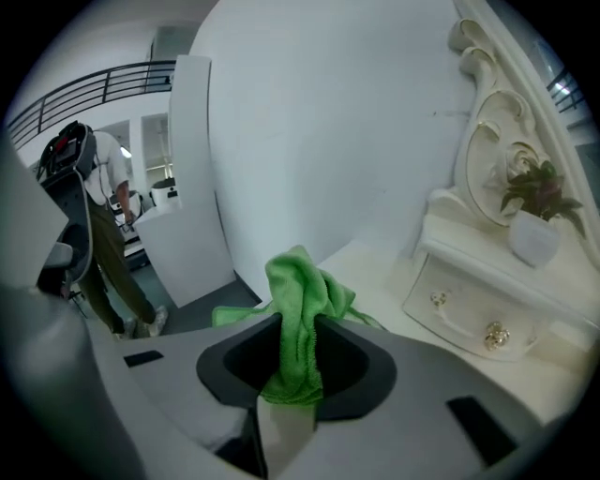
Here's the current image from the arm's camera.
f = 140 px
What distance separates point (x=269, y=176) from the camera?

approximately 436 millimeters

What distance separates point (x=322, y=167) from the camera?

approximately 296 millimeters

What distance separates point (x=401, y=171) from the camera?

approximately 193 millimeters

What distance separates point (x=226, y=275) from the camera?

approximately 1171 millimeters

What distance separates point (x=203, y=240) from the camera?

approximately 953 millimeters

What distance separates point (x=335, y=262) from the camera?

approximately 224 millimeters

